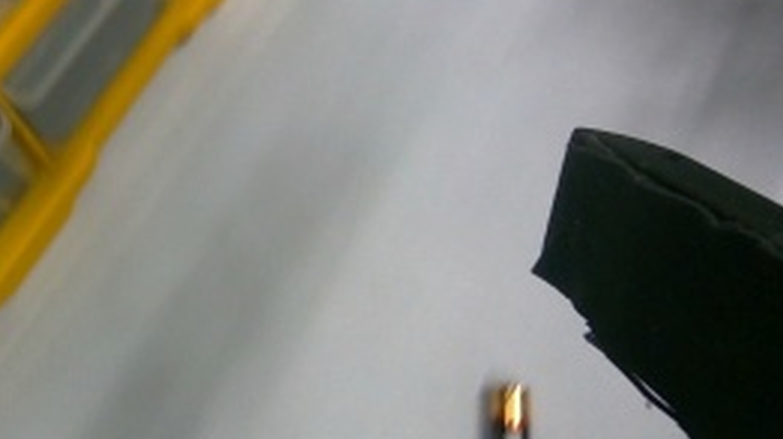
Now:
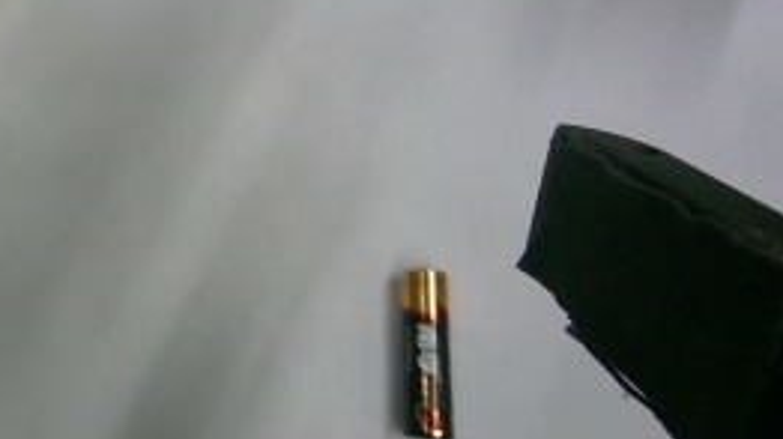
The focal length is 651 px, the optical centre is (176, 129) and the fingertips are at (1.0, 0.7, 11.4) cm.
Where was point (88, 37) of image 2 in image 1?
[242, 173]
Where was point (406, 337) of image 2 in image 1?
out of view
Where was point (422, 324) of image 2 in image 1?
[508, 433]
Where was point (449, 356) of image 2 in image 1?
out of view
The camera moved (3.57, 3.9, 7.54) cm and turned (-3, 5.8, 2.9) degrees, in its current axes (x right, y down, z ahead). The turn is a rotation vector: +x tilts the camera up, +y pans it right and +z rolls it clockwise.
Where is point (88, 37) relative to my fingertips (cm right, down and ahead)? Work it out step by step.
Same point in image 1: (242, 173)
Lens distortion: small
Without the rotation = (242, 173) rotated by (3, -5.8, -2.9) degrees = (177, 137)
Parallax in y = 137 - 37 = 100 px
Pixels from centre = 137 - 129 = 8 px
Depth = (focal length × move down - pixels from centre × move ahead) / parallax = (651 × 3.9 - 8 × 7.54) / 100 = (2538.9 - 60.32) / 100 = 2478.58 / 100 = 24.8 cm
Right of the camera = (x - centre x) × depth / focal length = (88 - 176) × 24.8 / 651 = -3.4 cm
Down from the camera = (y - centre y) × depth / focal length = (37 - 129) × 24.8 / 651 = -3.5 cm
Offset = (right, down, depth) - fingertips = (-3.4, -3.5, 24.8) - (1.0, 0.7, 11.4) = (-4.4, -4.2, 13.4) cm
Between the fingers? no
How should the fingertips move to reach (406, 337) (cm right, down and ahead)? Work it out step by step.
Same point in image 1: out of view, so can't triangulate
Depth ≈ 19.6 cm
Right of the camera = (x - centre x) × depth / focal length = (406 - 176) × 19.6 / 651 = 6.9 cm
Down from the camera = (y - centre y) × depth / focal length = (337 - 129) × 19.6 / 651 = 6.3 cm
Offset = (right, down, depth) - fingertips = (6.9, 6.3, 19.6) - (1.0, 0.7, 11.4) = (5.9, 5.6, 8.2) cm
Between the fingers? no
